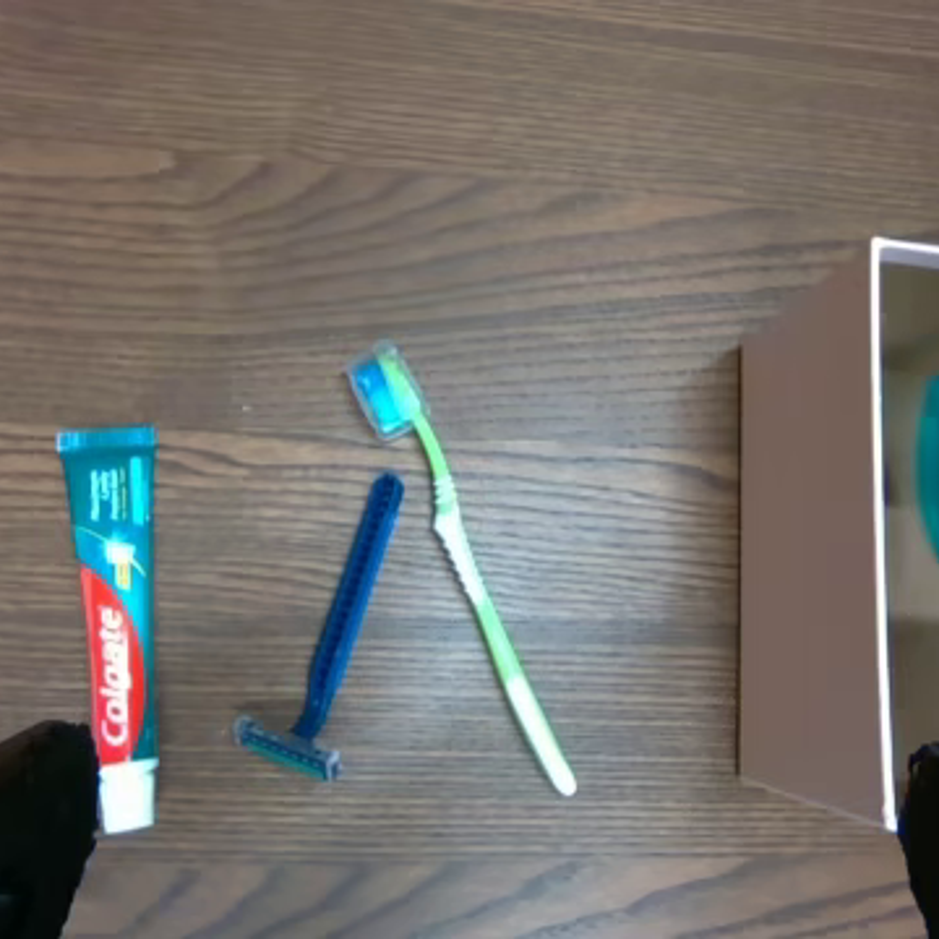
### With x growing to the right, is centre_x minus the toothpaste tube's x less than zero?
[1] no
[2] yes
[1] no

### Would the toothpaste tube sit on the right once the photo is rotated through 180 degrees?
[1] yes
[2] no
[1] yes

